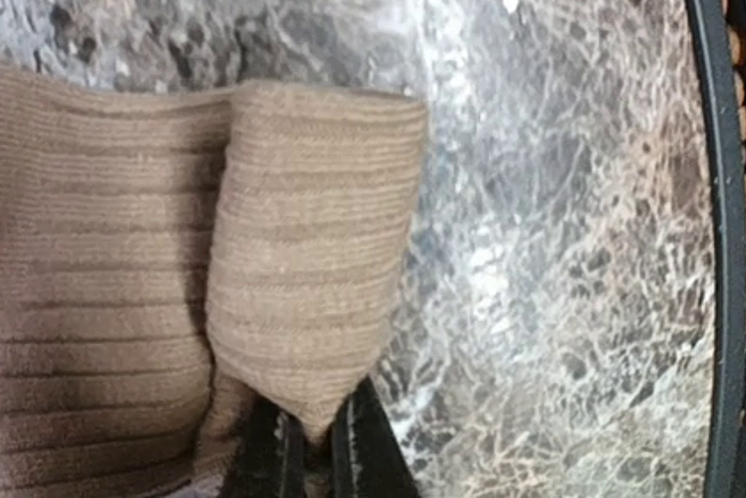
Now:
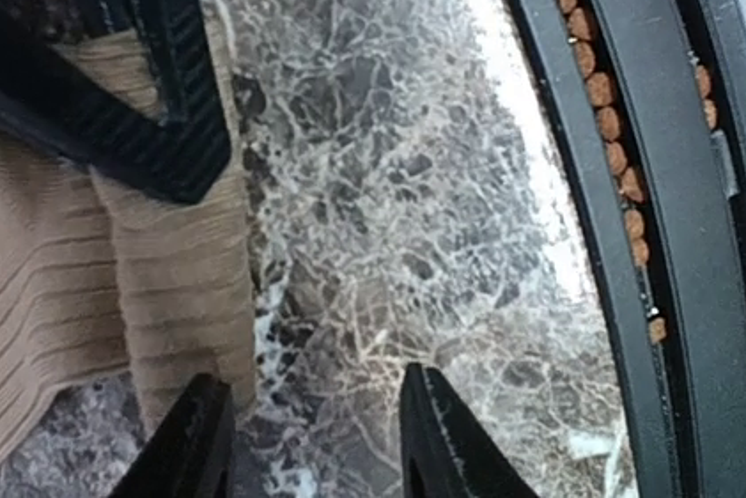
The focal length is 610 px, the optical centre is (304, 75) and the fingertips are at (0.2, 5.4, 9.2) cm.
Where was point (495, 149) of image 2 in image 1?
[666, 247]
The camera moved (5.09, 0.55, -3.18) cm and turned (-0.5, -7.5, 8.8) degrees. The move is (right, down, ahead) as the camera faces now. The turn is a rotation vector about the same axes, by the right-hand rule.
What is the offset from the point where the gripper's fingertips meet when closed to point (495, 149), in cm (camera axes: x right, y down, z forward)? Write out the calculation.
Same point in image 1: (666, 247)
Lens distortion: too large to triangulate
Estimated depth: about 12.9 cm
Right of the camera: about 4.2 cm
Down from the camera: about 1.6 cm
From the fingertips = (right, down, depth) - fingertips = (4.2, 1.6, 12.9) - (0.2, 5.4, 9.2) = (4.0, -3.8, 3.7) cm
Is that point where the fingertips would close? no
